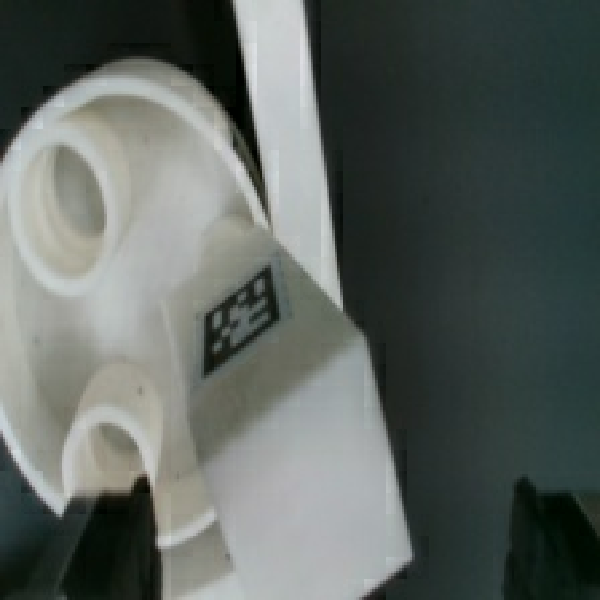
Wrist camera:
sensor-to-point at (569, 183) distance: 19 cm
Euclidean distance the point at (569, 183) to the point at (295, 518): 17 cm
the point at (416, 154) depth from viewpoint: 18 cm
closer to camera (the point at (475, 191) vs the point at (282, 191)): The point at (282, 191)
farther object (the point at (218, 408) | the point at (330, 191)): The point at (330, 191)
